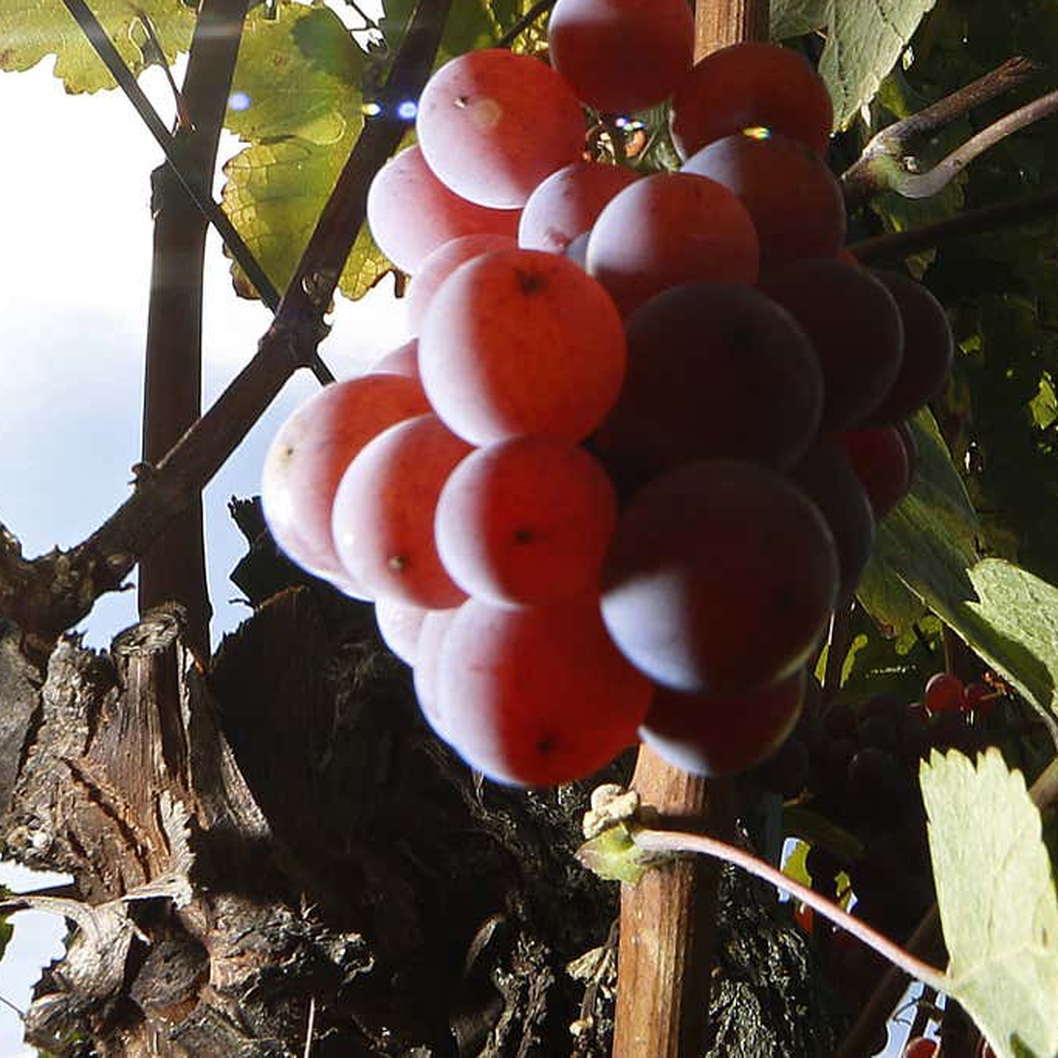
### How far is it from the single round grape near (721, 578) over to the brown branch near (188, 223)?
About 23.6 cm.

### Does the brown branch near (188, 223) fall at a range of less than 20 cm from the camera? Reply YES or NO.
NO.

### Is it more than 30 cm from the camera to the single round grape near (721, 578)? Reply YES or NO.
NO.

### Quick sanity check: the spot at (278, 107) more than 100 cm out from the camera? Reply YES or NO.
NO.

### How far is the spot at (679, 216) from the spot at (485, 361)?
About 2.7 cm.

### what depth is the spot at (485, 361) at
About 17.0 cm.

